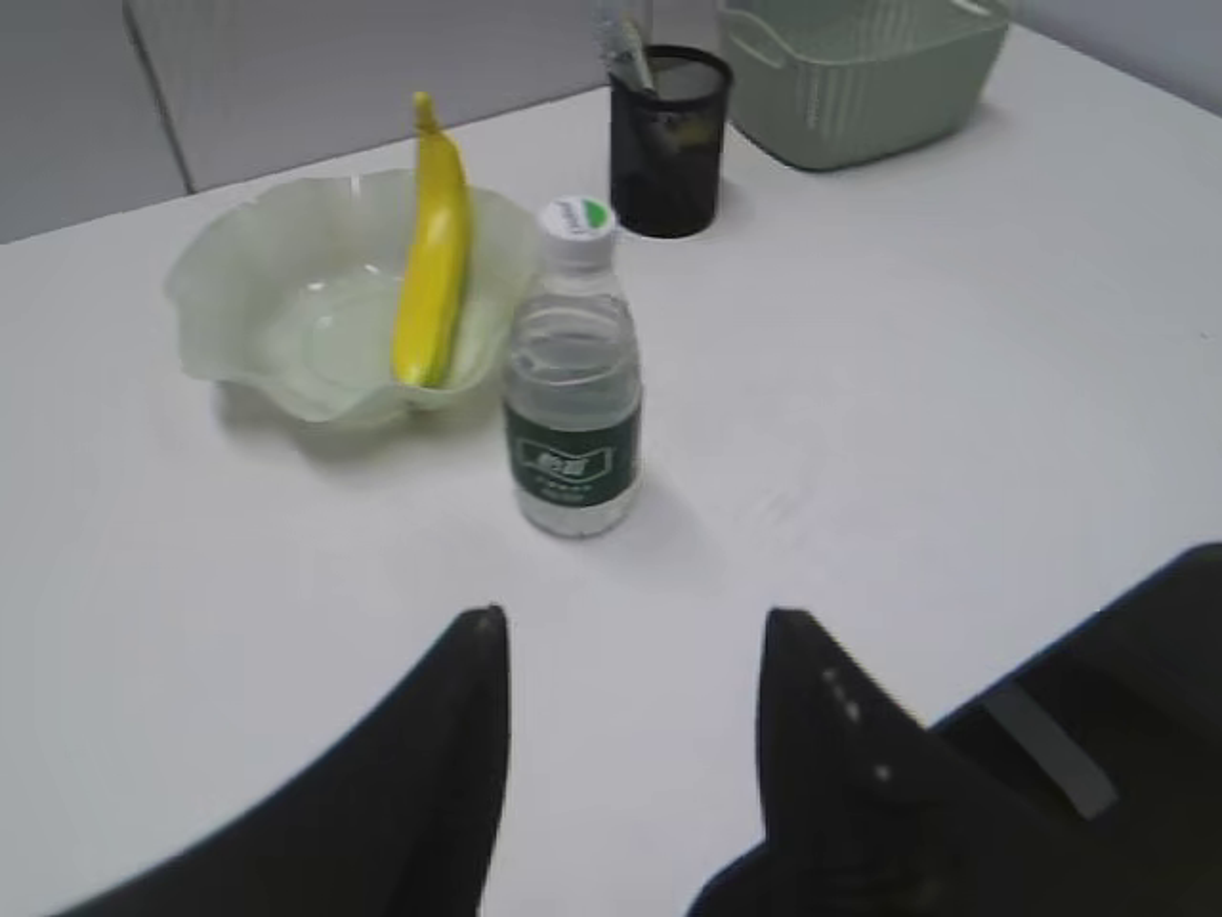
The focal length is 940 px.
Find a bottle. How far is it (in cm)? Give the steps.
Location: (575, 373)
Edge pixels: (505, 367), (640, 367)
Size in pixels = 640 - 505 = 135 px
Real size: about 5.8 cm
Depth = focal length * real size / size in pixels = 940 * 5.8 / 135 = 40.4 cm
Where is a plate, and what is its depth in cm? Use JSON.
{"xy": [239, 308], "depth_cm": 53.6}
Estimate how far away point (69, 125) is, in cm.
60.2
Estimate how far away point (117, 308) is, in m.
0.577
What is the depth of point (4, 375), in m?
0.533
